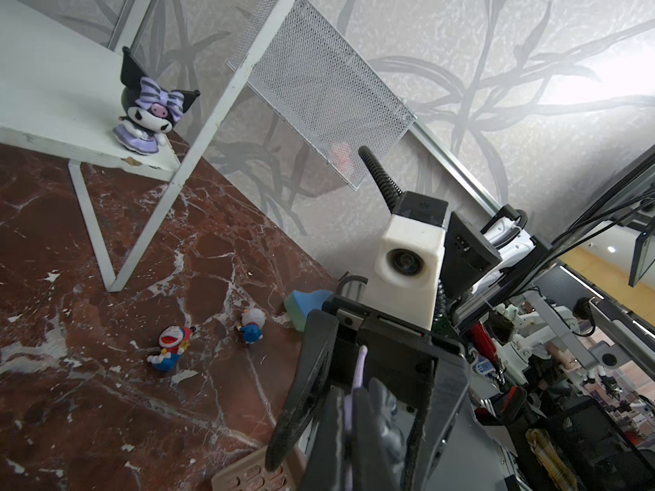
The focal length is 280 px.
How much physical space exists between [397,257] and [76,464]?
281 millimetres

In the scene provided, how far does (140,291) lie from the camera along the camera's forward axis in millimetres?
353

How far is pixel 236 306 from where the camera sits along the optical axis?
0.434m

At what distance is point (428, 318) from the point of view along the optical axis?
0.182m

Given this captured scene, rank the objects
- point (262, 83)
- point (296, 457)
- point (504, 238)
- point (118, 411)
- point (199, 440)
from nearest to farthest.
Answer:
point (118, 411)
point (199, 440)
point (296, 457)
point (504, 238)
point (262, 83)

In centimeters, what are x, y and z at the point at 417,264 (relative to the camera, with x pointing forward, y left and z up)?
(15.1, -5.0, -1.0)

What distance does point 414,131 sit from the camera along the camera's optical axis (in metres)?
0.598

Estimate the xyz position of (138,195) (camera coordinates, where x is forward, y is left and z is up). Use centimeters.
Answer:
(45.5, 28.7, 7.2)

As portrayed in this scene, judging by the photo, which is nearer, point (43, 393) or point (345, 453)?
point (345, 453)

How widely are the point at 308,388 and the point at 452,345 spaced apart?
0.097 m

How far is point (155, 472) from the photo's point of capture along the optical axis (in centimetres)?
25.2

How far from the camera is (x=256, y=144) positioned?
2.335ft

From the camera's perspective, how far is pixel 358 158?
0.593 meters

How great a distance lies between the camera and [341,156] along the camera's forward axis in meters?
0.570

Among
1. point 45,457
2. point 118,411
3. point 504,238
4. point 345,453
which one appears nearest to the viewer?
point 345,453

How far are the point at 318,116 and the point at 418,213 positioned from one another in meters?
0.559

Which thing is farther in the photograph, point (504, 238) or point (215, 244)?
point (215, 244)

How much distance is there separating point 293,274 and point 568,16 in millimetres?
713

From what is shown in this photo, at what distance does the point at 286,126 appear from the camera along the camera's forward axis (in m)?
0.687

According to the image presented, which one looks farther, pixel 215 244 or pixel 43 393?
pixel 215 244

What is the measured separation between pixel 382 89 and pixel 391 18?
13.5 cm

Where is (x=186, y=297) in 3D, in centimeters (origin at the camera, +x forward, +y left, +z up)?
(38.6, 18.4, -6.4)

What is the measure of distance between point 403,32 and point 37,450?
0.749 m
